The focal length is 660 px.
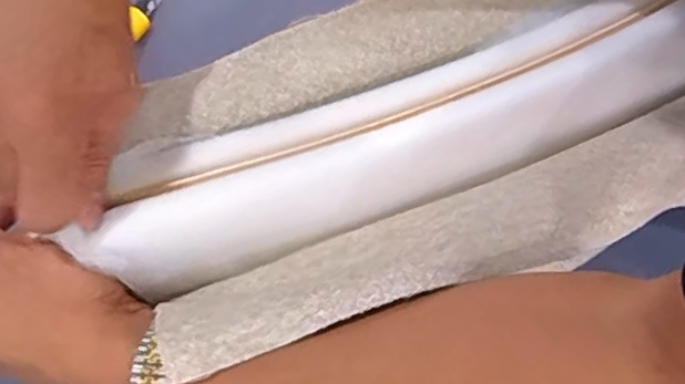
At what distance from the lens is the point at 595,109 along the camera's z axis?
351mm

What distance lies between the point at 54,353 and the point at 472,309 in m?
0.18

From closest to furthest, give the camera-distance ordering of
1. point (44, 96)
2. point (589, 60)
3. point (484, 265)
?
1. point (44, 96)
2. point (484, 265)
3. point (589, 60)

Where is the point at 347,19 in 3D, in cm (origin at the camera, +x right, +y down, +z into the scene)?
(0.3, -9.4, 35.5)

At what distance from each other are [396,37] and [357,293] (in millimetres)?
151

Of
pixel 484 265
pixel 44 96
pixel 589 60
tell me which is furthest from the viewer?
pixel 589 60

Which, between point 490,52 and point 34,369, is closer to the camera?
point 34,369

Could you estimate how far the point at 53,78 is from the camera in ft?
0.88

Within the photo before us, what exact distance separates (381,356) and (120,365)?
113 millimetres

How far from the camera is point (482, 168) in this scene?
0.34 metres

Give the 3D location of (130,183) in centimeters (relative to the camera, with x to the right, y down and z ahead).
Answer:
(-10.0, -0.5, 32.4)

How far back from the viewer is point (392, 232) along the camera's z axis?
321mm

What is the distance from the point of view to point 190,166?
1.076ft

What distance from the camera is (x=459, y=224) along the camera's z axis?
0.31 metres

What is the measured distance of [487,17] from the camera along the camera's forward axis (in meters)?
0.36

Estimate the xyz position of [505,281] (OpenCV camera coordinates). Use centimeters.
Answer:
(7.2, 3.9, 28.4)

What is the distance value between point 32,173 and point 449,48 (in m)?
0.21

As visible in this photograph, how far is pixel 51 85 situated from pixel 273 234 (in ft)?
0.38

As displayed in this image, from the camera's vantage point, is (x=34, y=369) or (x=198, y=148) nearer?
(x=34, y=369)

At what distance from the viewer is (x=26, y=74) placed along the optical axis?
26.4 centimetres

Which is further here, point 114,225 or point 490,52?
point 490,52

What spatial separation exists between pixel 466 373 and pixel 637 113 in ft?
0.70

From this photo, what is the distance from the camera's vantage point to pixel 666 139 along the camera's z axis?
347 millimetres
